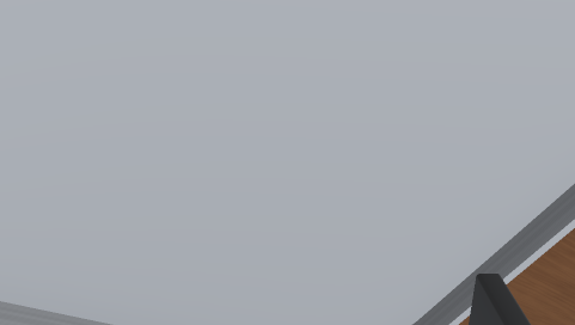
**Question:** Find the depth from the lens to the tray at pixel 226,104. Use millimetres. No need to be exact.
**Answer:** 159

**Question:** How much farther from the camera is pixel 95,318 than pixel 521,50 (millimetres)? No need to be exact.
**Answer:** 31

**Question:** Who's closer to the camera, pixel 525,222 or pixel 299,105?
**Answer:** pixel 299,105

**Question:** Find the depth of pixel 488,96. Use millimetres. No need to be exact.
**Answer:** 178

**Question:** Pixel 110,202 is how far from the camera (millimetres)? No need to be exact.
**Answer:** 171

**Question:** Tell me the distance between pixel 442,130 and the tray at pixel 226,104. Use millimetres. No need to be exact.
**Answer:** 64

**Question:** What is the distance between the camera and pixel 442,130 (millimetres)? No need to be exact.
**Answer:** 183

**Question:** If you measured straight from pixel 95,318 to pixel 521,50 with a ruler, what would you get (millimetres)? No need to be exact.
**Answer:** 151

